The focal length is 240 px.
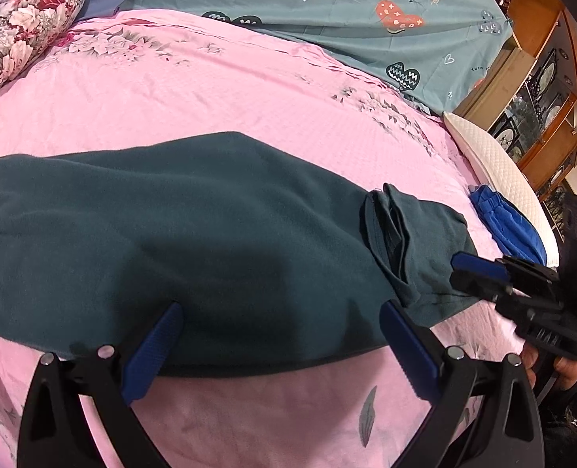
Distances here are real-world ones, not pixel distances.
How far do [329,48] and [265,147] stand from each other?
1.815 ft

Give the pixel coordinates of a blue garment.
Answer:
(509, 226)

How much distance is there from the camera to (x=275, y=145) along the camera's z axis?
0.758ft

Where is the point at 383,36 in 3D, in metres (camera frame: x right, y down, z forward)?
(0.283, -0.570, 0.490)

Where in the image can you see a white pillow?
(494, 167)

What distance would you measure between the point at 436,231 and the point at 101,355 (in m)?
0.280

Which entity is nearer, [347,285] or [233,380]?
[233,380]

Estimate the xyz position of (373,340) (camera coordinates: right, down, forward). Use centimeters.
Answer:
(5.6, 7.0, 14.4)

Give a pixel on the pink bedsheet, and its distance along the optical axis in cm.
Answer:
[217,84], 26.0 cm

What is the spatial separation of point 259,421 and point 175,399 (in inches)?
1.65

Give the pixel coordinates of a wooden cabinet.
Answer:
[537,100]

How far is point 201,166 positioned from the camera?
0.165 metres

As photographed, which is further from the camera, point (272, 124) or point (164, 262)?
point (272, 124)

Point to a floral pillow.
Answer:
(7, 49)

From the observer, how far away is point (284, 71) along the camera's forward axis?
0.369 m

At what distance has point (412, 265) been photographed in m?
0.180

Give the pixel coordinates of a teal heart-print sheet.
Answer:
[359, 25]

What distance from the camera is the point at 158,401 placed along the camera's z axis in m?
0.081

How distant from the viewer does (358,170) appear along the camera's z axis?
269 millimetres

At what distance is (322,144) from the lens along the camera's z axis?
0.270 meters

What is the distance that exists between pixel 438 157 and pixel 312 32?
0.455m

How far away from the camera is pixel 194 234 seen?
13.7 centimetres

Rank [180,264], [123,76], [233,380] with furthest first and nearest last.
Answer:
[123,76], [180,264], [233,380]
